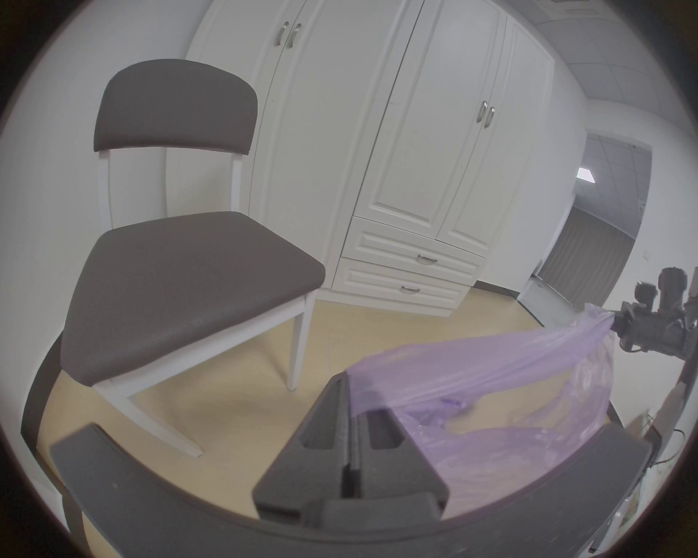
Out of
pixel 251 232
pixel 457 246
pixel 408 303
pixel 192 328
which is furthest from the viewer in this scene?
pixel 408 303

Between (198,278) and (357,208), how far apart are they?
2.003 feet

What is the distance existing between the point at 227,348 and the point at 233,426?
0.356 meters

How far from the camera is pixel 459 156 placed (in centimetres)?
60.7

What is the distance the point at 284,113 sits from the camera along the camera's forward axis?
480 mm

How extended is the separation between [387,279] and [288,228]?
506mm

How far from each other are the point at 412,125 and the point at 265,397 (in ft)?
3.360

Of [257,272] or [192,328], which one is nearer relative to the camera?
[192,328]

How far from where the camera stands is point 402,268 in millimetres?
865

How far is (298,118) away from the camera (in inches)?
19.55

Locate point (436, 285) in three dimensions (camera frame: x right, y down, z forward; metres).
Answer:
(0.474, 0.030, 0.957)

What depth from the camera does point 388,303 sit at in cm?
100.3

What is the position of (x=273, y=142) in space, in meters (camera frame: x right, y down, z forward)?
(-0.258, -0.471, 0.532)

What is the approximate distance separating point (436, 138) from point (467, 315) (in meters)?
1.161

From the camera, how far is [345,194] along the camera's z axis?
665 millimetres

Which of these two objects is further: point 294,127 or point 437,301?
point 437,301

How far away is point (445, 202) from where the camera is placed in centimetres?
71.3

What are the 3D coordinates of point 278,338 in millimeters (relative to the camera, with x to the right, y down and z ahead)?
(-267, 223, 676)

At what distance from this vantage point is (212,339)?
0.200m

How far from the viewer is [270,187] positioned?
61.7 centimetres

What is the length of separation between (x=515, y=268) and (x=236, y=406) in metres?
2.585

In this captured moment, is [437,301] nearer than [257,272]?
No

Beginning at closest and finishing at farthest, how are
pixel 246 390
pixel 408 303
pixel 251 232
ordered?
pixel 251 232, pixel 246 390, pixel 408 303
